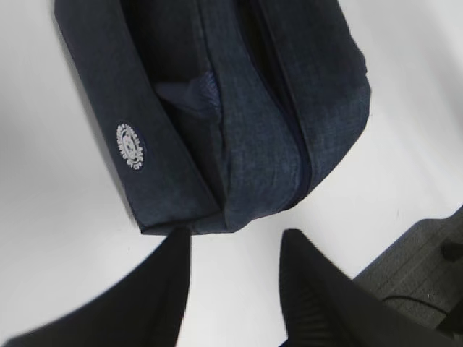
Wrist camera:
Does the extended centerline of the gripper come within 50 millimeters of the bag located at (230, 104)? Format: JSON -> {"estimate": true}
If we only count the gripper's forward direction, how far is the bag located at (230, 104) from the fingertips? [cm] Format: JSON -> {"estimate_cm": 7.0}
